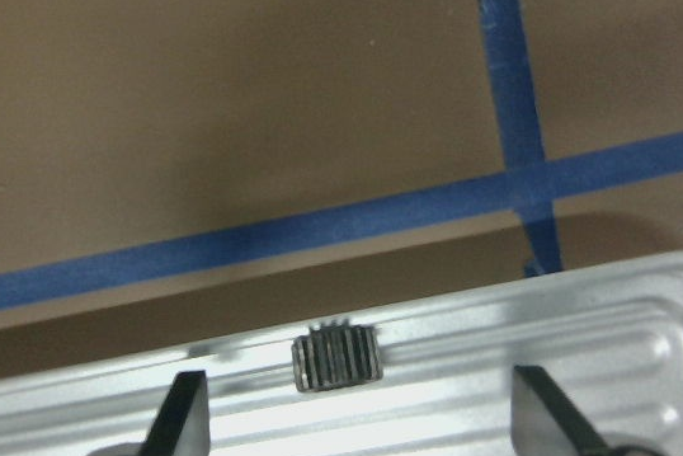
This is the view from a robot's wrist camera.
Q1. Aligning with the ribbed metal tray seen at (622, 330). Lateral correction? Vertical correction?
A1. 6.8 centimetres to the right, then 1.9 centimetres up

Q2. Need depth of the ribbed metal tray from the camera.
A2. 15.3 centimetres

